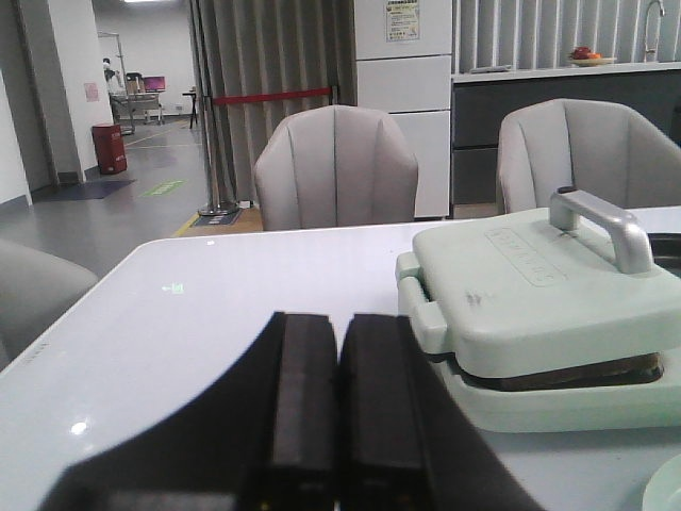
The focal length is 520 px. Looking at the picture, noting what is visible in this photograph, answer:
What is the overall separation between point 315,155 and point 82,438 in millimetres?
1259

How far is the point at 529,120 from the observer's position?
1.36 m

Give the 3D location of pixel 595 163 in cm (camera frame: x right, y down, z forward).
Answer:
(66.0, -17.7, 136.5)

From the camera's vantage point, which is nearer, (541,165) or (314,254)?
(314,254)

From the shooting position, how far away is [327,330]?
109 millimetres

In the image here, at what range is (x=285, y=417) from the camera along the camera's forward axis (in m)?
0.08

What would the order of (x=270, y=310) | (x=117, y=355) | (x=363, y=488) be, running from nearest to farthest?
(x=363, y=488), (x=117, y=355), (x=270, y=310)

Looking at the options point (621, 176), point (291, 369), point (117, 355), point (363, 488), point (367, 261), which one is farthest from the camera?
point (621, 176)

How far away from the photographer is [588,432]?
0.38 m

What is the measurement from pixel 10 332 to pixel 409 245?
57.0cm

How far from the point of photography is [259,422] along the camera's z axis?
0.07m

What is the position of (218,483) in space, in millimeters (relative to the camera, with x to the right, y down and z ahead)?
(-14, 29, 60)

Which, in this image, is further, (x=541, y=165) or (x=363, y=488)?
(x=541, y=165)

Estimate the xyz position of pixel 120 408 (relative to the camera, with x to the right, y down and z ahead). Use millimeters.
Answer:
(-194, 155, 464)

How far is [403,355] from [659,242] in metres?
0.58

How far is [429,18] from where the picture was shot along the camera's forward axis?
3076 mm

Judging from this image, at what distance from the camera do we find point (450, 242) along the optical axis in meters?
0.52

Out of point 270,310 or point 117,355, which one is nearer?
point 117,355

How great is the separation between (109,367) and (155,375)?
0.06 metres

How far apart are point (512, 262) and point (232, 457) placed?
0.41 meters

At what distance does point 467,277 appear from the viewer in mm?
430

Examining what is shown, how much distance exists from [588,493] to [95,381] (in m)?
0.43

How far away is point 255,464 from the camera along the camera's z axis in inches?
2.57
